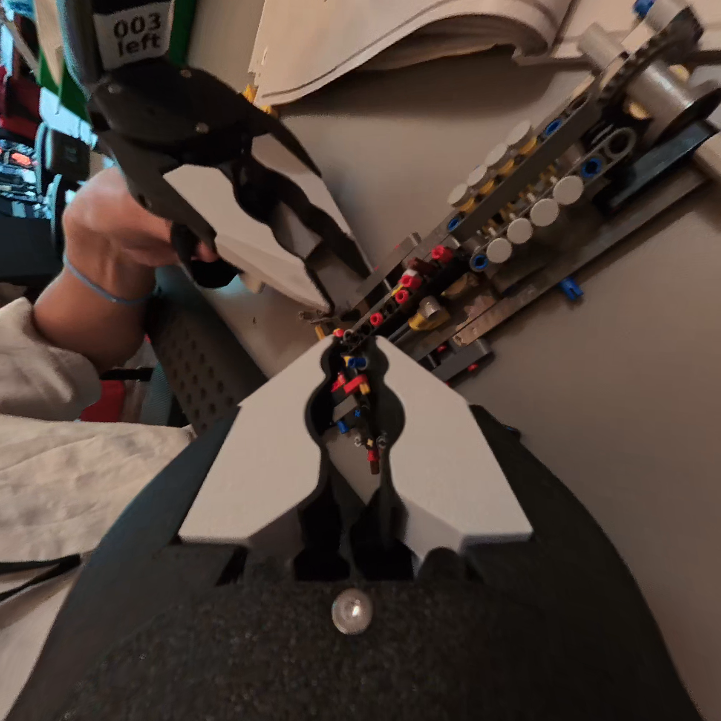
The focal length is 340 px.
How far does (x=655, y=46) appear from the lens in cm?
10.1

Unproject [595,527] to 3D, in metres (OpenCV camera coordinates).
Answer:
(0.044, 0.032, 0.063)

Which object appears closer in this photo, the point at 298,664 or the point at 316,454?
the point at 298,664

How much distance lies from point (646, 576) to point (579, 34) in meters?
0.198

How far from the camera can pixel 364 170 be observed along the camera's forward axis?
8.37 inches

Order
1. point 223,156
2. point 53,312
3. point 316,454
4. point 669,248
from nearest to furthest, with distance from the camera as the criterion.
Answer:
point 316,454 < point 669,248 < point 223,156 < point 53,312

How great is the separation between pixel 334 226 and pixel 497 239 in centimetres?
10.2

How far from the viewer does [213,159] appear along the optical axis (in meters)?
0.198

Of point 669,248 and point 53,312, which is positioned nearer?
point 669,248

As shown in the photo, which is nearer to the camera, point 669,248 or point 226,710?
point 226,710

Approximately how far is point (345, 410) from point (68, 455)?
0.272 m

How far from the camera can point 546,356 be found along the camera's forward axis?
0.140 metres

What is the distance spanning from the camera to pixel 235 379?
26.9 centimetres

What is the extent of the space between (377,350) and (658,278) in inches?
3.88

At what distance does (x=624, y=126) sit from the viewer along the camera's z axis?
10.6 cm

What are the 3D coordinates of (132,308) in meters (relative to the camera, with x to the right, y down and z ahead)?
(-0.235, -0.052, 0.355)

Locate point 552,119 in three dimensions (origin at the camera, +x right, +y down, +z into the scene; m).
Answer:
(0.066, -0.082, 0.122)

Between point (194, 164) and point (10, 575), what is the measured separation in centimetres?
28.4

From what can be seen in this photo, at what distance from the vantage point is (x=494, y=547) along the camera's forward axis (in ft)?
0.199

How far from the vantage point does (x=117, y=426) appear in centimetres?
33.9

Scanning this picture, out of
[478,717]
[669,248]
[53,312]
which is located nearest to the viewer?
[478,717]

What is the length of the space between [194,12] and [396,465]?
1.778 ft

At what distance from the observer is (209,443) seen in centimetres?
8.2
